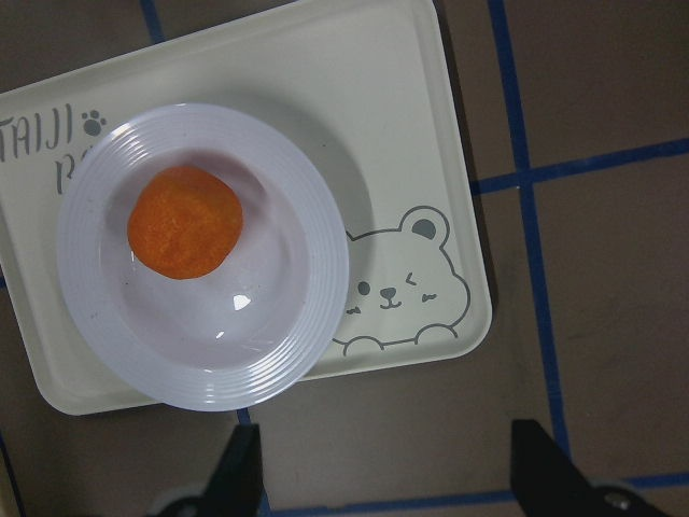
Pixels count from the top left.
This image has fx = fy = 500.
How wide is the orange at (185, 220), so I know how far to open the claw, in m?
0.065 m.
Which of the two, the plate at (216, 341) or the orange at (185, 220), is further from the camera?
The plate.
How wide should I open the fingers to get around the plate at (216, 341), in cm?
22.6 cm.
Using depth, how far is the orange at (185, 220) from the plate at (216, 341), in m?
0.131 m.
